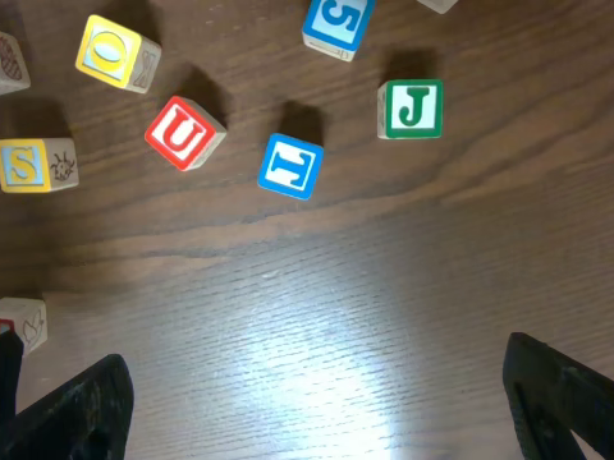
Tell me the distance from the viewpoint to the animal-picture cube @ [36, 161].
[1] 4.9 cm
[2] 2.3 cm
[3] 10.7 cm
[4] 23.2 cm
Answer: 4
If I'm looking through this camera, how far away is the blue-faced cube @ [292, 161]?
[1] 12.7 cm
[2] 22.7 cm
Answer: 2
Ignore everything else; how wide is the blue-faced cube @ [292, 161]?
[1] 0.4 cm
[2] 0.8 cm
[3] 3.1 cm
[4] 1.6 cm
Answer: 3
